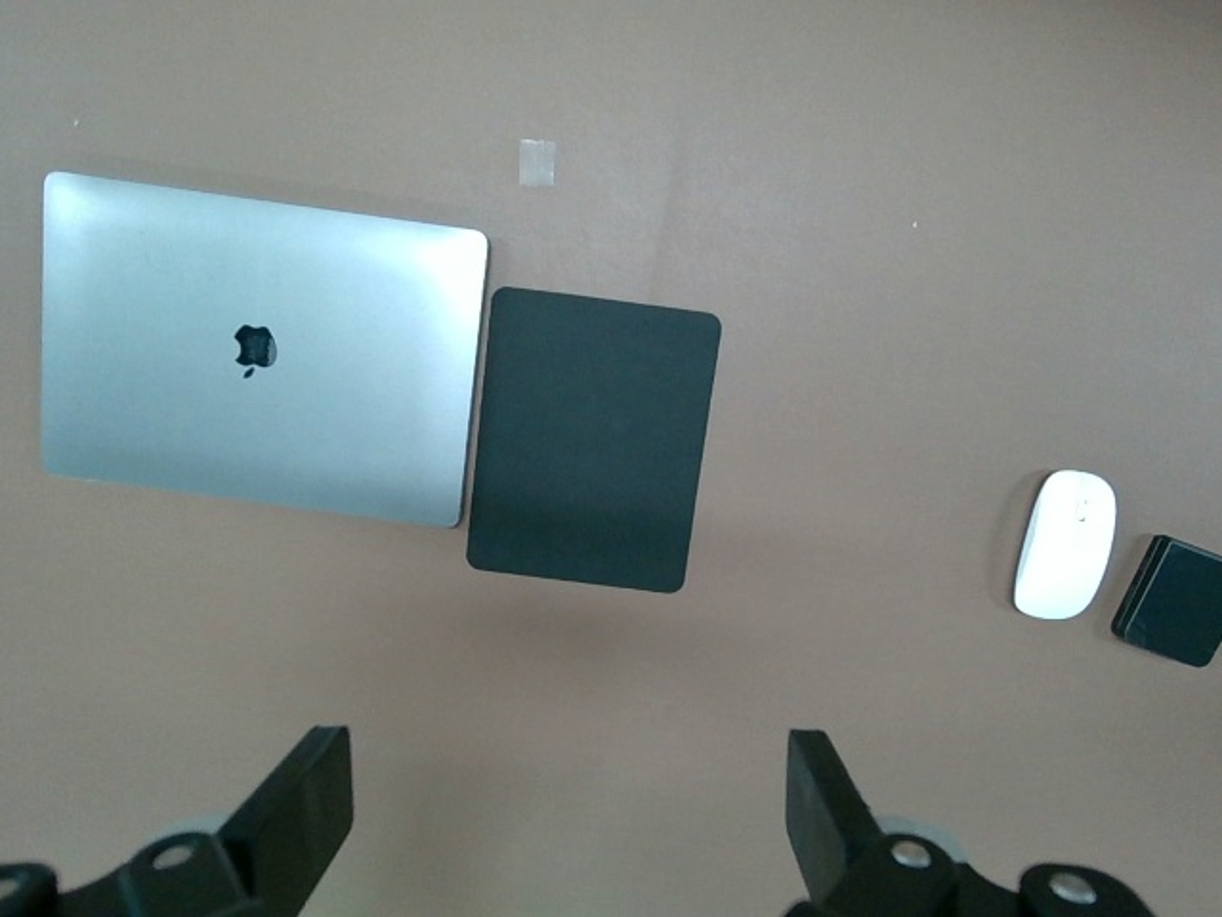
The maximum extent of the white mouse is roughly 11.0cm.
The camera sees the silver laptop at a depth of 51.2cm.
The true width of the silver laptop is 20.9cm.
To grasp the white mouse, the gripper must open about 6.2cm.
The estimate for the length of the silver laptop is 29.9cm.
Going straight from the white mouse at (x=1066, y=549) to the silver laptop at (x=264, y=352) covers 58.5cm.
